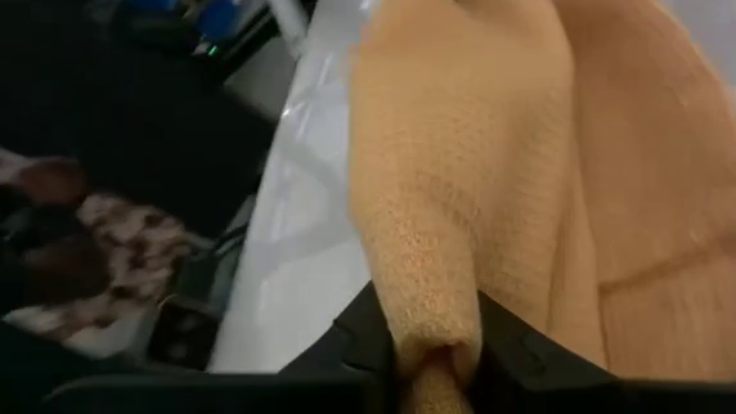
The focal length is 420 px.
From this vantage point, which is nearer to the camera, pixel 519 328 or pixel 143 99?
pixel 519 328

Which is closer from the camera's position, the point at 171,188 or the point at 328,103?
the point at 328,103

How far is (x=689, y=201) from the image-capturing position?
121 millimetres

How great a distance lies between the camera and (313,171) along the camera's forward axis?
0.29 meters

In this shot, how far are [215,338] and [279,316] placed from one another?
2.41 inches

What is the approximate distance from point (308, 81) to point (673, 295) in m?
0.34

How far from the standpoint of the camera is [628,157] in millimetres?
139

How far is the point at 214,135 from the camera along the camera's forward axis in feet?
7.62

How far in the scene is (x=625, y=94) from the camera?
5.79 inches

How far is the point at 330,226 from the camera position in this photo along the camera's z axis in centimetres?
24.9

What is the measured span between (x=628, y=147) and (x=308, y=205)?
7.51 inches

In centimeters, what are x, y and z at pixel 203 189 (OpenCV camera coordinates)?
(-94.3, -9.8, 242.5)

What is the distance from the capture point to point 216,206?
248.8 cm

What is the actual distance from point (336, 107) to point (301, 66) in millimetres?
123

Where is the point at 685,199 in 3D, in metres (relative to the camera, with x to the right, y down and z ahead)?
(0.096, -0.002, 0.122)

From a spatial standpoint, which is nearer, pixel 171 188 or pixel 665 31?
pixel 665 31

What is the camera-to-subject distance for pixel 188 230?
98.33 inches
